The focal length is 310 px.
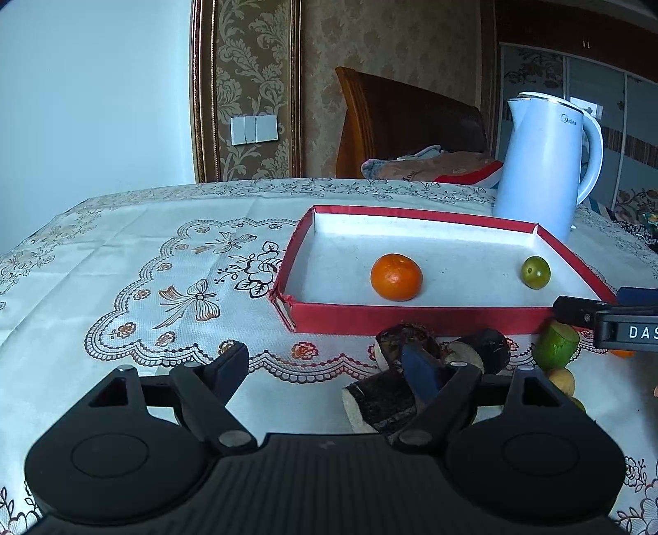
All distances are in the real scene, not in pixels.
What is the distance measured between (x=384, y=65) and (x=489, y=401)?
1.630 m

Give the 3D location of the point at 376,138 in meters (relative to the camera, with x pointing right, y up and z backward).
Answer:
(0.214, 0.573, -1.211)

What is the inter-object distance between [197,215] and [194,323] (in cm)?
27.2

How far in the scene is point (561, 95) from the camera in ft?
7.248

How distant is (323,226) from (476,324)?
22.1 cm

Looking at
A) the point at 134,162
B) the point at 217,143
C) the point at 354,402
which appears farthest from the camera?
the point at 217,143

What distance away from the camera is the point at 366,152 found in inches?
46.33

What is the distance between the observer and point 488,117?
2.478 m

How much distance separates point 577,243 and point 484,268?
0.280m

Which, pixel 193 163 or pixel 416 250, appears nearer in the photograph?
pixel 416 250

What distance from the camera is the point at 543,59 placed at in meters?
2.149

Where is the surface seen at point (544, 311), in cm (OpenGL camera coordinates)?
(17.1, -2.9, -19.6)

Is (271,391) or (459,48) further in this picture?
(459,48)

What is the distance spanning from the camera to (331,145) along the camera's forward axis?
1231 millimetres

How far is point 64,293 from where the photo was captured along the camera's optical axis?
252mm

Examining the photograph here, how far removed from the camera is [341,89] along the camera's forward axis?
1141 mm

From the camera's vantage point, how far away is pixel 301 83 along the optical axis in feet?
3.170

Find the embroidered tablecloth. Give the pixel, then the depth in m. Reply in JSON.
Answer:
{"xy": [123, 255], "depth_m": 0.328}
